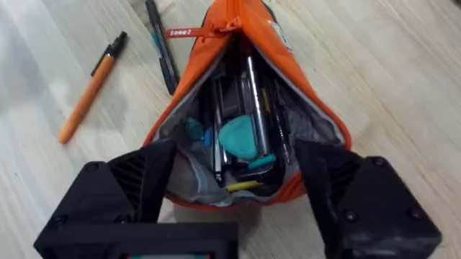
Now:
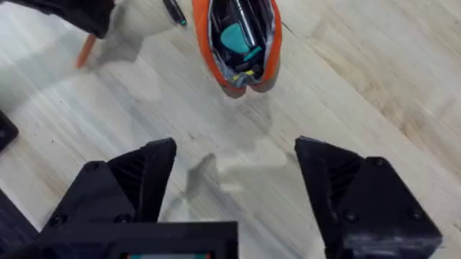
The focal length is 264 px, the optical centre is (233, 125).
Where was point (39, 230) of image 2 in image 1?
out of view
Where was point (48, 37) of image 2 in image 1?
[23, 90]
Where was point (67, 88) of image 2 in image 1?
[27, 158]
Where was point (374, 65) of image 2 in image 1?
[446, 205]
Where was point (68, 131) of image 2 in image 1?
[14, 213]
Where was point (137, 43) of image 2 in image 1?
[121, 115]
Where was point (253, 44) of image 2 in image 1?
[264, 151]
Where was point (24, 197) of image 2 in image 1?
out of view
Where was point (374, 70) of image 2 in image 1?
[445, 213]
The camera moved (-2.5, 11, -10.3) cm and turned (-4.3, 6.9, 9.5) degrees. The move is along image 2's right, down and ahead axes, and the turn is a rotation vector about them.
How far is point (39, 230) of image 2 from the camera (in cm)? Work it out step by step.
Same point in image 1: out of view, so can't triangulate
Depth by eye ≈ 35.8 cm
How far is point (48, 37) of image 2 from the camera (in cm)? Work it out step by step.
Same point in image 1: (23, 90)
Lens distortion: small
Corrected for the turn = (23, 90) rotated by (4.3, -6.9, -9.5) degrees = (-42, 107)
Shift in x = -42 - 48 = -90 px
Pixels from centre = -42 - 233 = -275 px
Depth = (focal length · move right - pixels from centre · move ahead) / shift = (264 · (-2.5) - (-275) · (-10.3)) / (-90) = (-660 - 2832.5) / (-90) = -3492.5 / (-90) = 38.8 cm
